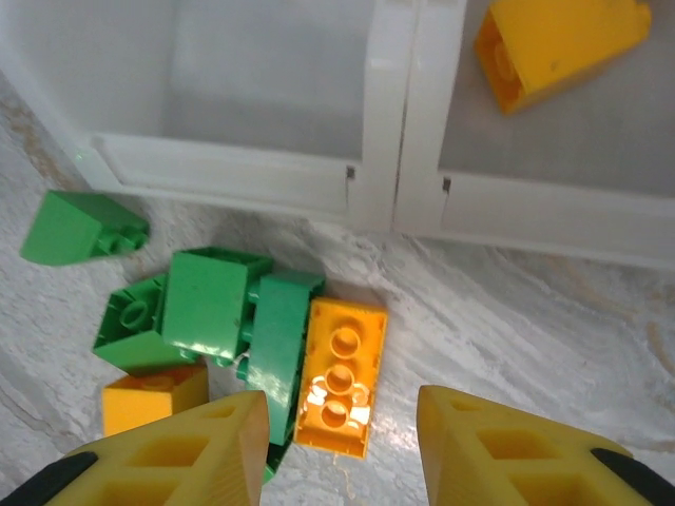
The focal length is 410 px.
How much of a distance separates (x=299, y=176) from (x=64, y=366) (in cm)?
16.7

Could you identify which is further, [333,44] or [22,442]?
[22,442]

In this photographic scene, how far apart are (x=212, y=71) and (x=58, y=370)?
6.61 inches

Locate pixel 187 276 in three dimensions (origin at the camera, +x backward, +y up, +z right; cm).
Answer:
(-15.8, -0.9, -5.8)

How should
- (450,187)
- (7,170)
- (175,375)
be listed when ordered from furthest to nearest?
(7,170) → (175,375) → (450,187)

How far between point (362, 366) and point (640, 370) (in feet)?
0.367

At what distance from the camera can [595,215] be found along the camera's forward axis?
4.84 inches

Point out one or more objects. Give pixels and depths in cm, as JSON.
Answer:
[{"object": "flat orange brick", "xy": [338, 374], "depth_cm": 17.6}, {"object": "green brick", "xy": [280, 337], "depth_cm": 15.4}]

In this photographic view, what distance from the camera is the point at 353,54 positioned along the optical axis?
0.171 meters

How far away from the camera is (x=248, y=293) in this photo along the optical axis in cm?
15.7

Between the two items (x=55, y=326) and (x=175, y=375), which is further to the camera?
(x=55, y=326)

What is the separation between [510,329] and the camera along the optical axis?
171 millimetres

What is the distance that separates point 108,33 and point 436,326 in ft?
0.555

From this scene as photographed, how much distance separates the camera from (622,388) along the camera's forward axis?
16.5 centimetres

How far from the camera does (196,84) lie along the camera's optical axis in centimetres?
18.3

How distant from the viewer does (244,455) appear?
2.86 inches

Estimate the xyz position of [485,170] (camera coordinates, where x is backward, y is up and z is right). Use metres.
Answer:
(-0.165, 0.033, 0.059)

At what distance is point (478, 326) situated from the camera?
17.3cm
